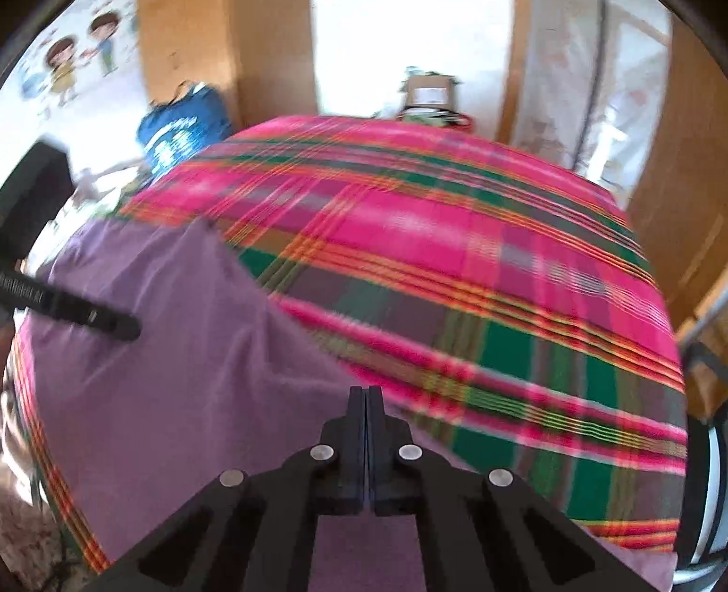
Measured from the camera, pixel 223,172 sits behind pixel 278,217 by 10.2 centimeters.
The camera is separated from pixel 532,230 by 25.7 centimeters.
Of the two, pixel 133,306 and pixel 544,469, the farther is pixel 133,306.
